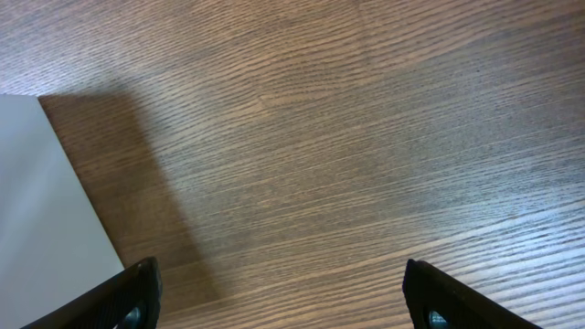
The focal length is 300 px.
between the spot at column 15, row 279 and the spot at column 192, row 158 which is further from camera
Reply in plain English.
Of the spot at column 15, row 279 and the spot at column 192, row 158, the one sitting further away is the spot at column 192, row 158.
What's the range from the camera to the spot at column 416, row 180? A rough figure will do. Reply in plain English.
The spot at column 416, row 180 lies at roughly 20 cm from the camera.
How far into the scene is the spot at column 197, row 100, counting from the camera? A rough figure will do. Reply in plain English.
In camera coordinates, the spot at column 197, row 100 has a depth of 20 cm.
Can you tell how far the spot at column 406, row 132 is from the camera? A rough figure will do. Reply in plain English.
The depth of the spot at column 406, row 132 is 20 cm.
